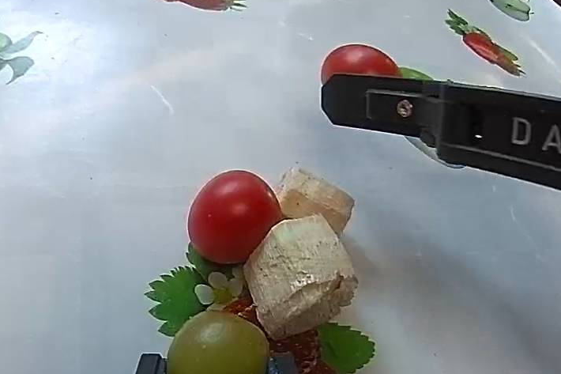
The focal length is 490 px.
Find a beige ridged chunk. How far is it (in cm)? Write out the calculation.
Pixel: (302, 278)
Edge pixels: (251, 293), (347, 254)
Apparent size = sqrt((347 - 251)**2 + (293 - 254)**2) = 104 px
Real size ~ 3.3 cm
Depth = focal length * real size / apparent size = 490 * 3.3 / 104 = 15.5 cm
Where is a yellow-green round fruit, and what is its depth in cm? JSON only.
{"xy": [219, 353], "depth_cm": 11.2}
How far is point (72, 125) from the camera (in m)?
0.20
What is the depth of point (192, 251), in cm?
17.7
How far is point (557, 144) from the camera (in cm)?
7.9
